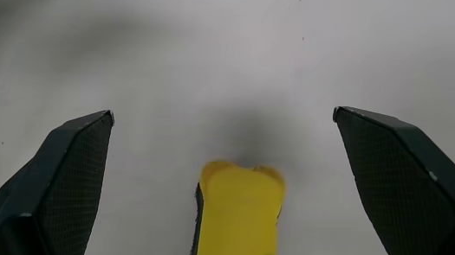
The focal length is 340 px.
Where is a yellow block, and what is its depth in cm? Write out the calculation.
Location: (242, 198)
Endpoints: (200, 229), (275, 234)
Apparent size = sqrt((275 - 200)^2 + (234 - 229)^2) = 75 px
Actual size: about 2.8 cm
Distance = focal length * actual size / apparent size = 340 * 2.8 / 75 = 12.7 cm
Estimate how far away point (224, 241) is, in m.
0.126
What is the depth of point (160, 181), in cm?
15.2
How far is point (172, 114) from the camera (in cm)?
16.5
